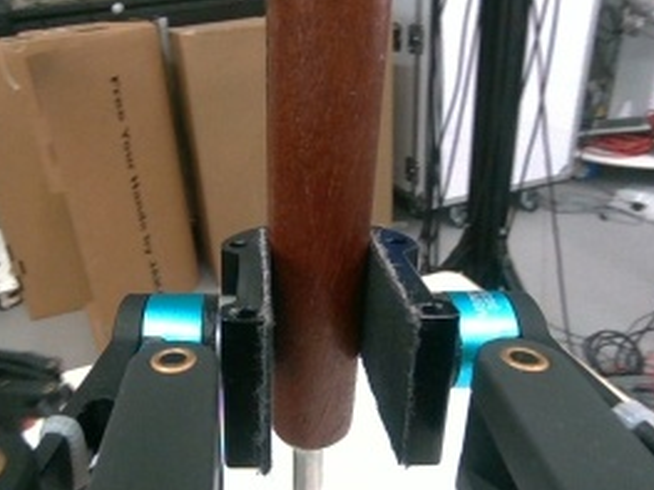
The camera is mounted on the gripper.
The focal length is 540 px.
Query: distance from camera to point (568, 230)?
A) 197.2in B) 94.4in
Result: B
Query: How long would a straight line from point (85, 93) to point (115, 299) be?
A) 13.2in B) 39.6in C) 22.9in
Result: C
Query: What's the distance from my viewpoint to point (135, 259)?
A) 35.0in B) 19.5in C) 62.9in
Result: C
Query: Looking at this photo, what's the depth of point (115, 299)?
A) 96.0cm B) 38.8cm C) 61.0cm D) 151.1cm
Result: D
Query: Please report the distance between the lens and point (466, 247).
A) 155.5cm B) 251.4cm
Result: A
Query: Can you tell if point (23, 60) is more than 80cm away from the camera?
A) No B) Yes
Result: B
